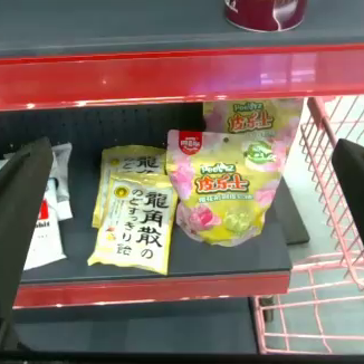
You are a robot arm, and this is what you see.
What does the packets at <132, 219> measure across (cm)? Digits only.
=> 12.0
